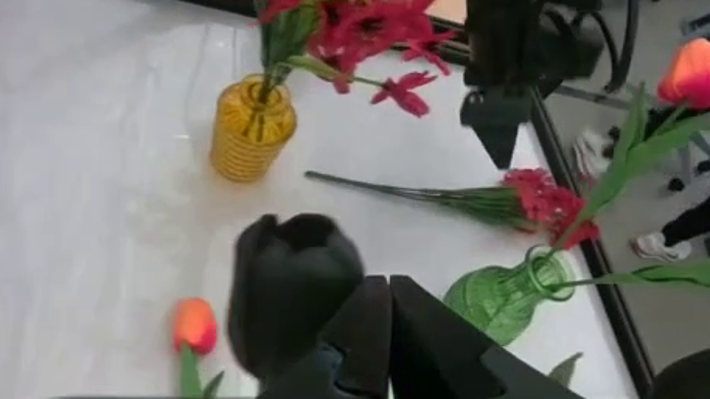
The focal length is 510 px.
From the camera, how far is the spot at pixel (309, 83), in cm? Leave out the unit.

60.5

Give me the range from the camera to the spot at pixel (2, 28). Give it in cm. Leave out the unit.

47.0

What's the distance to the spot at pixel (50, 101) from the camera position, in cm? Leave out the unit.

45.3

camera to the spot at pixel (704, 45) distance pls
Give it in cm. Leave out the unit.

32.2

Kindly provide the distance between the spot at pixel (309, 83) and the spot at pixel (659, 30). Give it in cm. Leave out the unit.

367.9

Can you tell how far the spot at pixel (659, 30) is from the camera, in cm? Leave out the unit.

343.6

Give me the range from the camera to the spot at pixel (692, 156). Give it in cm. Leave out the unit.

274.3

